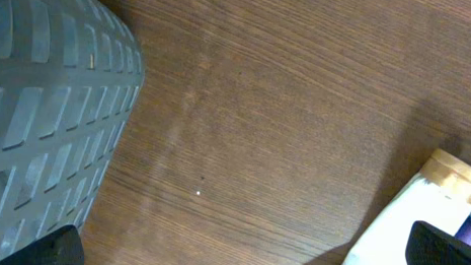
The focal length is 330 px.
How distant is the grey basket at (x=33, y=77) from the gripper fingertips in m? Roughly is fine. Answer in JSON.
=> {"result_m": 0.10}
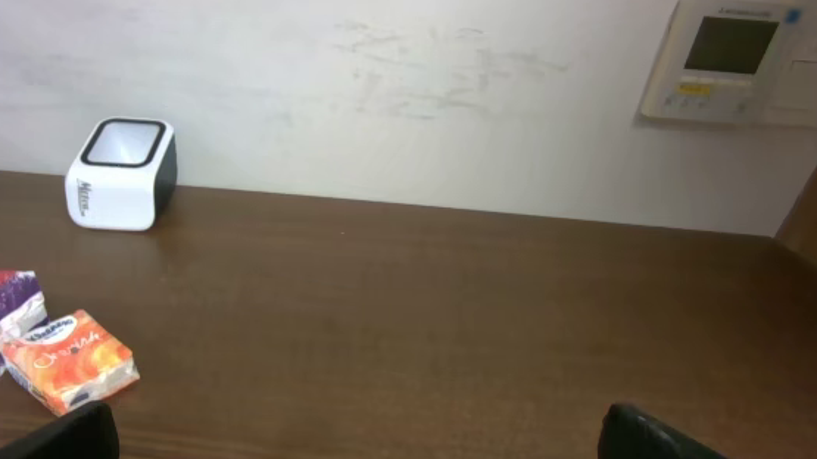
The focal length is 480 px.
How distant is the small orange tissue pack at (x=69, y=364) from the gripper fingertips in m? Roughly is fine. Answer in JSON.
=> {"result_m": 0.27}
